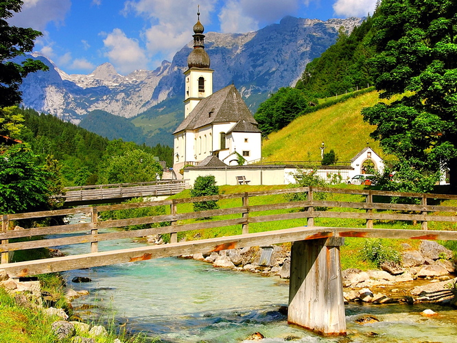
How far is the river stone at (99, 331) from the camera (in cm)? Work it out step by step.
Opposite edges: (88, 332), (107, 331)
Actual span ≈ 40.4 cm
Span in the image = √((107 - 88)² + (332 - 331)²) = 19 px
Focal length ≈ 480 px
Distance from the camera = focal length · actual span / span in the image = 480 · 40.4 / 19 = 1020.6 cm
